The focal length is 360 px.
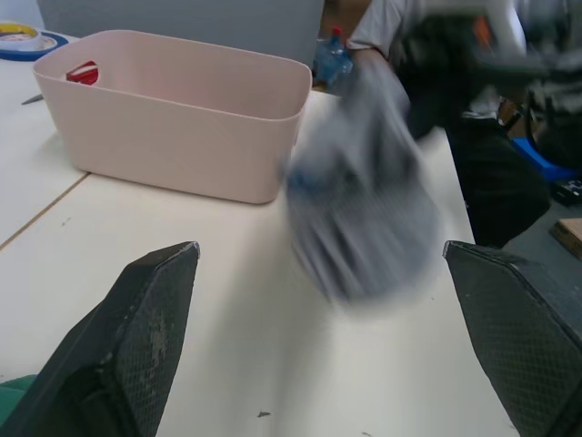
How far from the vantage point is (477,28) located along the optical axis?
169 mm

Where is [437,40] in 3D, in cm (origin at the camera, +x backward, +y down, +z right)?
(-18.3, -9.2, 7.6)

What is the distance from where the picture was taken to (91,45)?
0.36 m

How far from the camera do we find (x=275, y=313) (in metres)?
0.26

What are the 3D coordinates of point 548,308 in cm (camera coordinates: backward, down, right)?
(-6.2, 1.6, 4.5)

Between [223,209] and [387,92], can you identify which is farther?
[223,209]

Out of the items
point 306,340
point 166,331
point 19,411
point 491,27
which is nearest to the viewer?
point 19,411

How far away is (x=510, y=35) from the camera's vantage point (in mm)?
165

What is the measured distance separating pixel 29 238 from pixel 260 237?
182 mm

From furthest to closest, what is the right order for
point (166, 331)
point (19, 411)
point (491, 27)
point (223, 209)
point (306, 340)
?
point (223, 209) → point (306, 340) → point (491, 27) → point (166, 331) → point (19, 411)

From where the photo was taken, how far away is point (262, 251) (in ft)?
1.00

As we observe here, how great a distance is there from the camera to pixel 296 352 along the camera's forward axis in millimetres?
236

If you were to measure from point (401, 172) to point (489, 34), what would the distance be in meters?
0.08

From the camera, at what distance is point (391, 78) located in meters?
0.19

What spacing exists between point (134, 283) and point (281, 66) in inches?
14.38

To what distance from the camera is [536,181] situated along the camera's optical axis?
0.90 meters

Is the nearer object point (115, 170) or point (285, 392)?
point (285, 392)

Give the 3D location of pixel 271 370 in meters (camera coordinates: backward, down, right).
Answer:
(-0.225, 0.095, -0.013)

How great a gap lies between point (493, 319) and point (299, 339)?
181 millimetres

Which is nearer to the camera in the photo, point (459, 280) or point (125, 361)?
point (125, 361)

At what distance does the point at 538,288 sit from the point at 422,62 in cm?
15.8

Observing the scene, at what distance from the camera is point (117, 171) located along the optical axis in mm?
328

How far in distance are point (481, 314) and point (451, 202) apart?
0.35 meters
